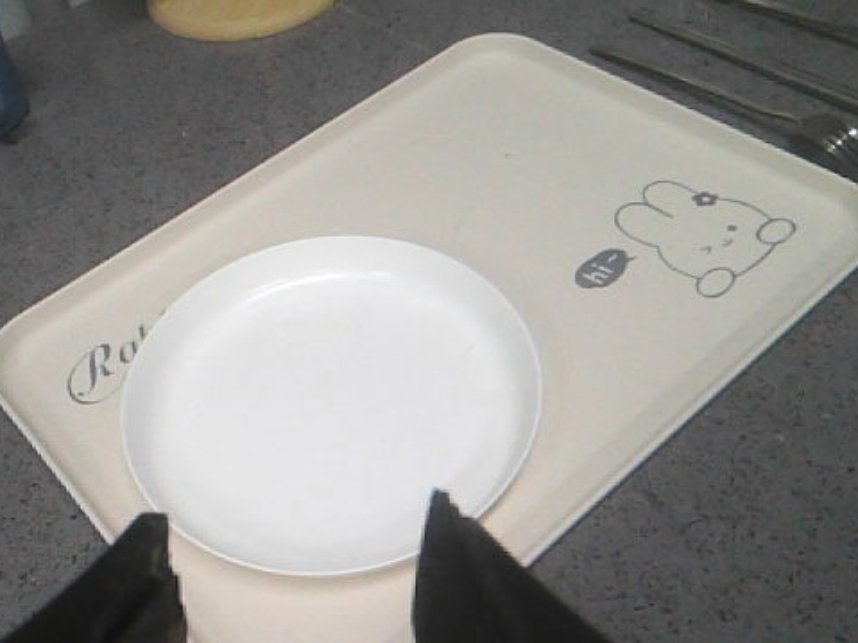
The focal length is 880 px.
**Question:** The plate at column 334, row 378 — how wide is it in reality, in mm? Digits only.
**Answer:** 182

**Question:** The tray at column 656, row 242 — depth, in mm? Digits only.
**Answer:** 434

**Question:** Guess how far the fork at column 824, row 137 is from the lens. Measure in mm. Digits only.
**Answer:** 464

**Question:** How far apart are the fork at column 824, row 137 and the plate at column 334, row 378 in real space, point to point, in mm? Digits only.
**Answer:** 294

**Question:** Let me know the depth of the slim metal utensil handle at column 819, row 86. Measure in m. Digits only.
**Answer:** 0.490

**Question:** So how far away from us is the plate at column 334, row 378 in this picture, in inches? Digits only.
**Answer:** 16.0

